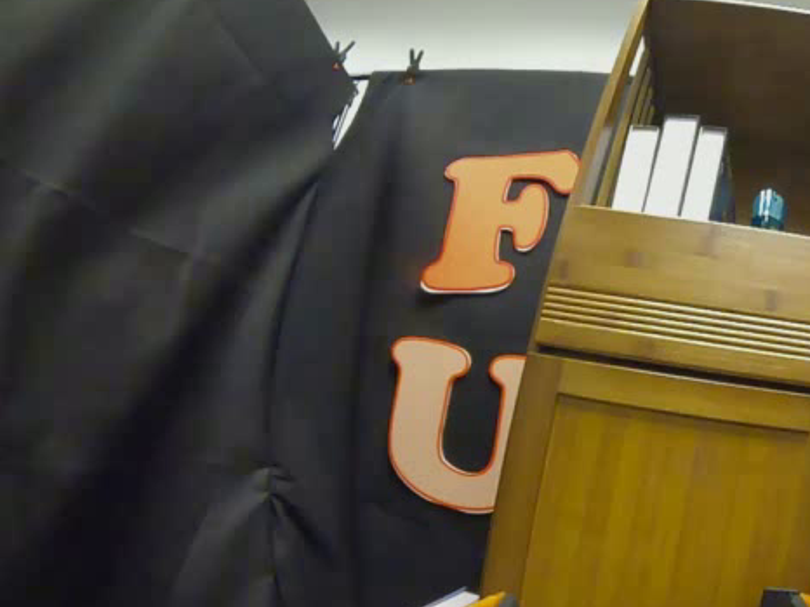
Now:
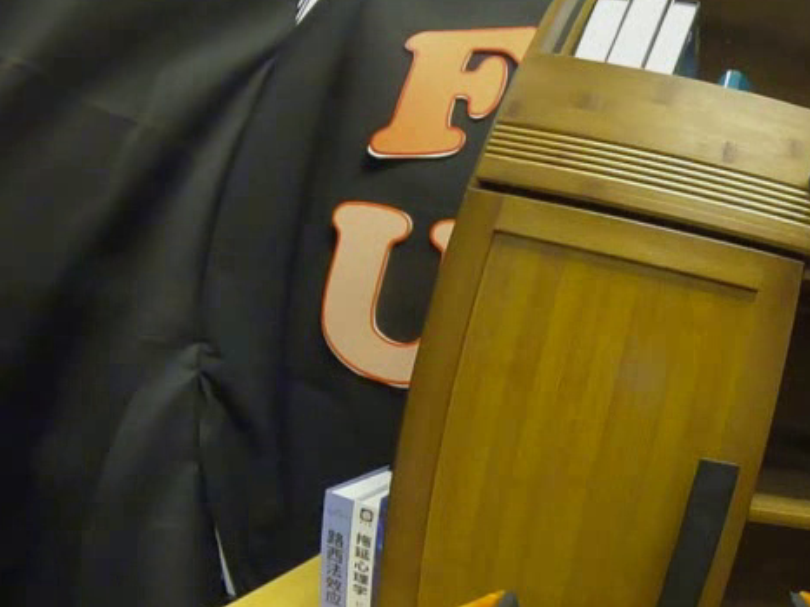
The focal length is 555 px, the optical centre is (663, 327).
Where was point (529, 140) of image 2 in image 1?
[582, 302]
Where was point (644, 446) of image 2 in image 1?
[712, 579]
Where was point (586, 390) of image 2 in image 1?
[656, 533]
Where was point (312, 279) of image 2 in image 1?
[376, 409]
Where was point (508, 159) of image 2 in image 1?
[564, 322]
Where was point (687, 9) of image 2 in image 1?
[716, 137]
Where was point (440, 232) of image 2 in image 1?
[500, 369]
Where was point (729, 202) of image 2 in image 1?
[776, 350]
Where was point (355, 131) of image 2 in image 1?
[406, 265]
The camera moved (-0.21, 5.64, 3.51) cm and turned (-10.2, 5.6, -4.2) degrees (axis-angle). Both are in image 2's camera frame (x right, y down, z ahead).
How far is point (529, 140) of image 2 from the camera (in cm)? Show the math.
Same point in image 1: (582, 302)
Lens distortion: too large to triangulate
Depth ~ 42.8 cm
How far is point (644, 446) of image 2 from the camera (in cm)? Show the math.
Same point in image 1: (712, 579)
Lens distortion: too large to triangulate
Depth ~ 41.9 cm
